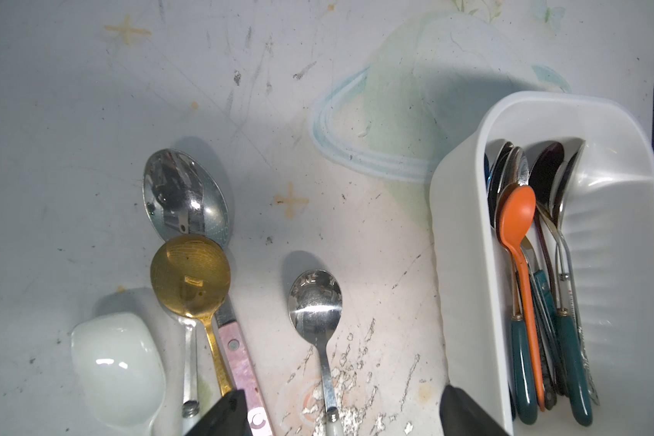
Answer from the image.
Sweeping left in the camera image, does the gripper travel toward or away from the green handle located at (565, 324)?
away from
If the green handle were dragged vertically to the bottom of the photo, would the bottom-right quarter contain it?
yes
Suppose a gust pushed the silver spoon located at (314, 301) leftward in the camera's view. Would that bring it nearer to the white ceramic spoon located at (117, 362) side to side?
yes
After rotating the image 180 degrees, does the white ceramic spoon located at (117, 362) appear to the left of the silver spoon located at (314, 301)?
no
